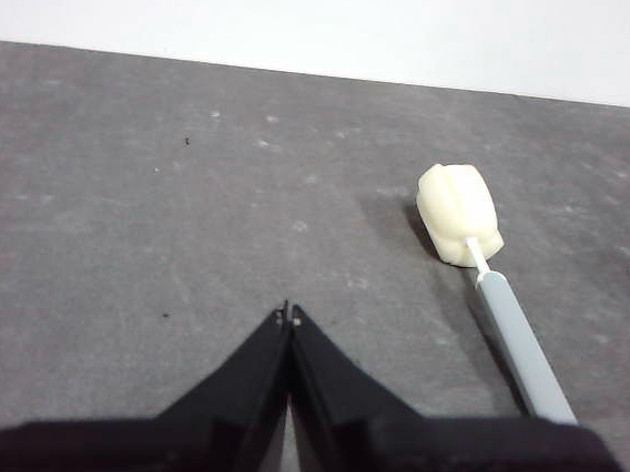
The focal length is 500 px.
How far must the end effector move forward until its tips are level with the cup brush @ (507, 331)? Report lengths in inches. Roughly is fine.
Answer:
about 6 inches
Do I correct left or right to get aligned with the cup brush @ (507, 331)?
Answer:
right
